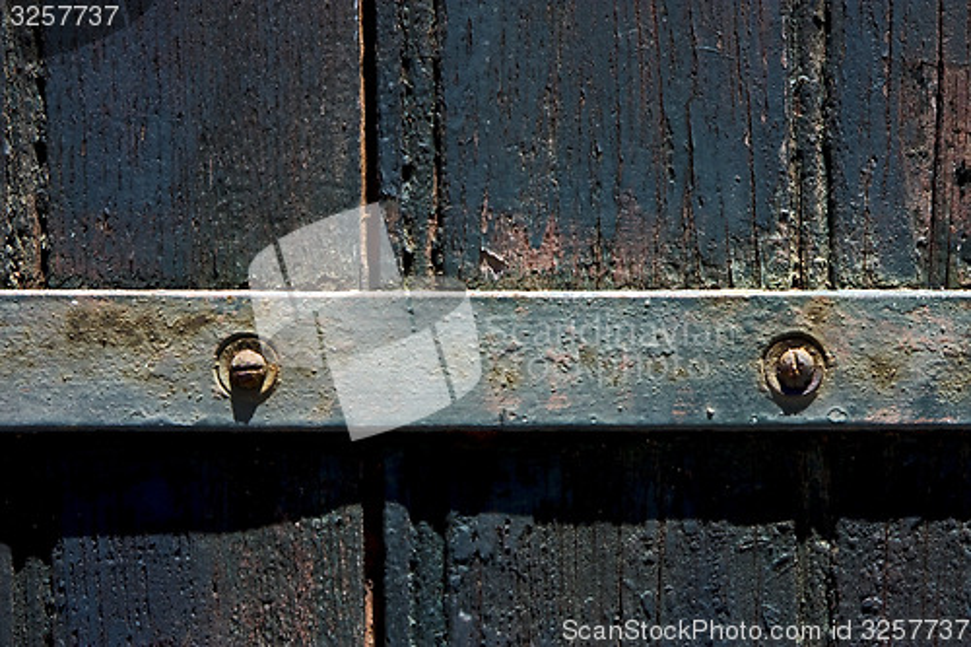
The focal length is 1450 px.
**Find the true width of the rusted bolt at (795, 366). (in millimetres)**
It measures about 18 millimetres.

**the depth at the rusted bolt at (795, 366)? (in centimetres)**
Maybe 39.7 centimetres.

